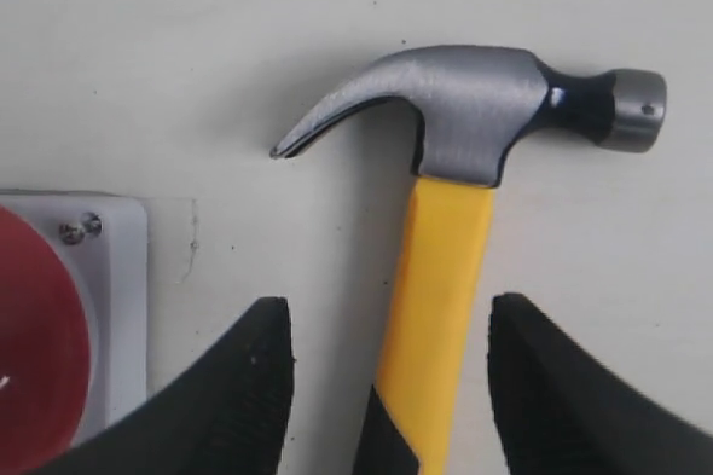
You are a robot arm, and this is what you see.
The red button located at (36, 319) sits 10.8 centimeters from the gripper's fingertips.
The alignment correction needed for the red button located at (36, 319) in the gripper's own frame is 9.7 centimeters left and 2.2 centimeters down.
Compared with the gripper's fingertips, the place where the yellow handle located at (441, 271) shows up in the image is higher.
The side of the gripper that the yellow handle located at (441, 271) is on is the right.
